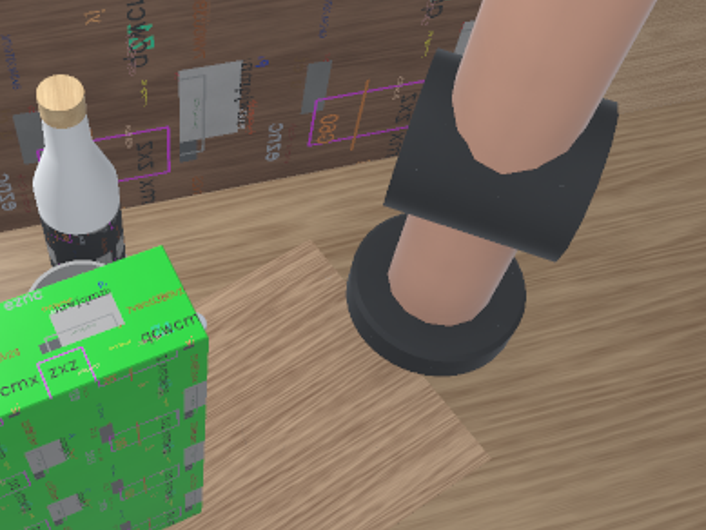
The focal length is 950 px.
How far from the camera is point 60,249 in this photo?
27.16 inches

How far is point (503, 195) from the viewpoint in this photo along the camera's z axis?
607 mm

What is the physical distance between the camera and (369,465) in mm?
733

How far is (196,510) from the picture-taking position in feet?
2.240

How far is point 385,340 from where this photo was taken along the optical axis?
2.485ft

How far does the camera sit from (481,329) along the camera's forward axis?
77.1 cm

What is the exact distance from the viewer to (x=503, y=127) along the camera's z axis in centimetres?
57.3

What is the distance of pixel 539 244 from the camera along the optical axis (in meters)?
0.628
